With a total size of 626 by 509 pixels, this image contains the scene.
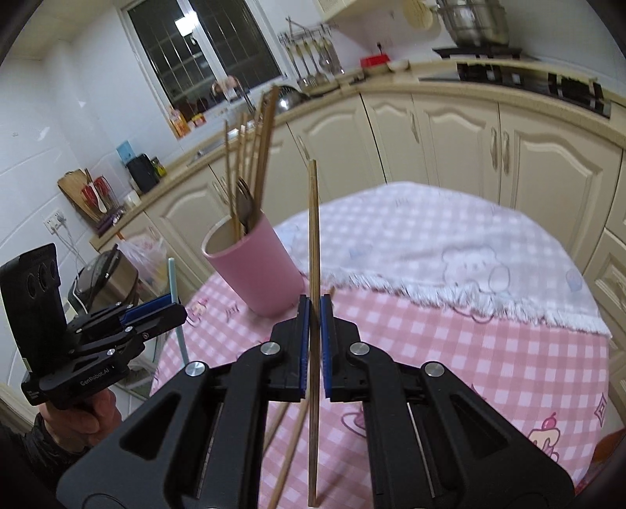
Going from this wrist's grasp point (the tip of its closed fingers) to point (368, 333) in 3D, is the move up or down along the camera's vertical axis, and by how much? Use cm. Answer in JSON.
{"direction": "down", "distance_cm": 5.3}

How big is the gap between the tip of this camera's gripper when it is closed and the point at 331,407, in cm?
12.0

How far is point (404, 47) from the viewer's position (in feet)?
3.758

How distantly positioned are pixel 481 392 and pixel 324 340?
0.530 feet

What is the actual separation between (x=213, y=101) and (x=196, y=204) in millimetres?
873

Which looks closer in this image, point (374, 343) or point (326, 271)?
point (374, 343)

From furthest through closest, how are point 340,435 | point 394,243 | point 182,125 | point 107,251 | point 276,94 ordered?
point 182,125
point 107,251
point 394,243
point 276,94
point 340,435

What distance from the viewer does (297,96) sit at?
1.149 metres

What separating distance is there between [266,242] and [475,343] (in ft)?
0.738

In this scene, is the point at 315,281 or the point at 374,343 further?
the point at 374,343

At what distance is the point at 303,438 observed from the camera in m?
0.159

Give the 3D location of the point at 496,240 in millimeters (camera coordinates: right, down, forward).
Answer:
(214, -1, 227)

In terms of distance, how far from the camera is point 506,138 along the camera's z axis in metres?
0.493

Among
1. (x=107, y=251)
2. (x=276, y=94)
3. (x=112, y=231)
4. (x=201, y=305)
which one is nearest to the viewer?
(x=276, y=94)

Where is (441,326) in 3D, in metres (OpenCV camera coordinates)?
(0.118, 0.080, 0.194)

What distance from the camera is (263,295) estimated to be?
262 millimetres

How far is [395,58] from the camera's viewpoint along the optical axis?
4.280 ft

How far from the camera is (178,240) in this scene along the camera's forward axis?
1162 millimetres

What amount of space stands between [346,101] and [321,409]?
50.55 inches

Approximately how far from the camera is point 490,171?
631 millimetres

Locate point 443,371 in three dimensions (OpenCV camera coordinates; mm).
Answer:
(42, 43, 63)

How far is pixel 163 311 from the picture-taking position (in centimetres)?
14.9

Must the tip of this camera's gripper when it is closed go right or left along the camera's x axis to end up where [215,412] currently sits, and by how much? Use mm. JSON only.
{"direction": "left", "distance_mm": 34}

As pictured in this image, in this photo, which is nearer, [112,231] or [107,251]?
[107,251]

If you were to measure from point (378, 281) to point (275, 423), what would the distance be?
18.3cm

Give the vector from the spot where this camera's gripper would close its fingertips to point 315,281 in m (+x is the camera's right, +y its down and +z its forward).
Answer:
(-0.001, -0.015, -0.003)

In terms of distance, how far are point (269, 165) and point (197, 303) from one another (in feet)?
3.046
